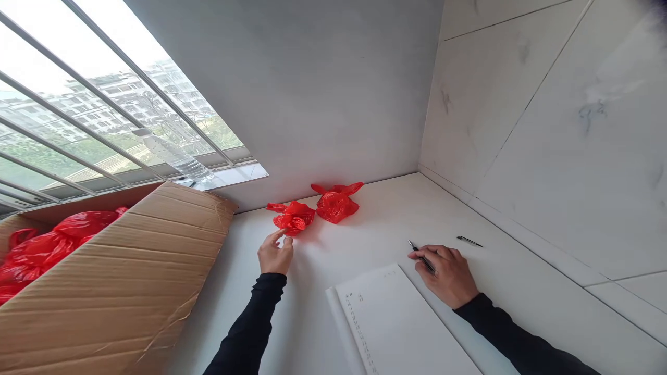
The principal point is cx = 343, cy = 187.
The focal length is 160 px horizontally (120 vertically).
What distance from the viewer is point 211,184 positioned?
57.6 centimetres

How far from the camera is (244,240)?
0.559m

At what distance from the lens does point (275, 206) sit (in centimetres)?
53.9

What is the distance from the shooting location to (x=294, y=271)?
1.277 feet

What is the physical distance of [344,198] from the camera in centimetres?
45.5

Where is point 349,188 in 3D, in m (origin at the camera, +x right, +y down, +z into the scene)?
(0.018, 0.005, 0.491)

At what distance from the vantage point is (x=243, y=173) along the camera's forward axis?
0.623 m

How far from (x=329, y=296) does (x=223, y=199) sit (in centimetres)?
47.3

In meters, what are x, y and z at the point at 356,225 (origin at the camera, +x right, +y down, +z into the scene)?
(0.045, 0.191, 0.612)

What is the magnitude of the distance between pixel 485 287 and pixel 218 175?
0.844 meters

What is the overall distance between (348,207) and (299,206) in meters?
0.152

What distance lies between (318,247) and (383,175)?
1.286ft

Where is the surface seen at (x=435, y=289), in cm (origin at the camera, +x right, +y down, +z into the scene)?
(15.9, 23.4, 28.3)

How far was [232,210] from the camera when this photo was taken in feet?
1.753

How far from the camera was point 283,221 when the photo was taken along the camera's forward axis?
44.1 cm

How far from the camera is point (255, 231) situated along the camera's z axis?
0.609 m

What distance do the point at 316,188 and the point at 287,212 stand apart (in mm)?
139
